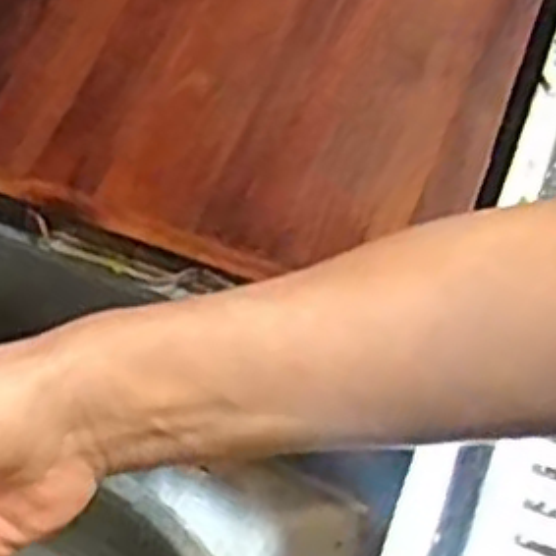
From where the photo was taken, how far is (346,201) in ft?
2.38

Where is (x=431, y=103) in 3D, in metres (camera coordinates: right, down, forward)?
(0.104, -0.118, 0.764)

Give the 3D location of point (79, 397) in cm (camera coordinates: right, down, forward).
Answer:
(-6.1, 3.6, 35.3)

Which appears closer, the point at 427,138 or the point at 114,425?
the point at 114,425

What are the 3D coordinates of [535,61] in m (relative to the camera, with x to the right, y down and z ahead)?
(0.187, -0.157, 0.820)

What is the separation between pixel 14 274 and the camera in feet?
2.76

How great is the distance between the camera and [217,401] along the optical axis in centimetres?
37.0

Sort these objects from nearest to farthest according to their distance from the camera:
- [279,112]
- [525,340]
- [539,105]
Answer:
[525,340] → [279,112] → [539,105]

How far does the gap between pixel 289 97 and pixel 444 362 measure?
406 millimetres

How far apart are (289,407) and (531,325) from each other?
0.08 metres

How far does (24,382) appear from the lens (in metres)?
0.34

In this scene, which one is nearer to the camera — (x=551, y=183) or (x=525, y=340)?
(x=525, y=340)

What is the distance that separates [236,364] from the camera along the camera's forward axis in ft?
1.21

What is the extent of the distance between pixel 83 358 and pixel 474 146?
458mm

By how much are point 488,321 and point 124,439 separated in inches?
4.73

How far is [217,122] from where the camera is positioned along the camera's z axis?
28.79 inches

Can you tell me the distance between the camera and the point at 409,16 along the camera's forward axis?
2.607 ft

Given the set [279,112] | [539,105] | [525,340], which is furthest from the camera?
[539,105]

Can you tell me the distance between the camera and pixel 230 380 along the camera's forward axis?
14.55 inches

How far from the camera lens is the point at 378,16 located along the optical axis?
792mm

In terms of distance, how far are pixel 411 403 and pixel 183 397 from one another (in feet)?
0.24

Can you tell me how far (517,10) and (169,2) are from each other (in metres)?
0.26

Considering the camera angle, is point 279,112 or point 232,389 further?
point 279,112
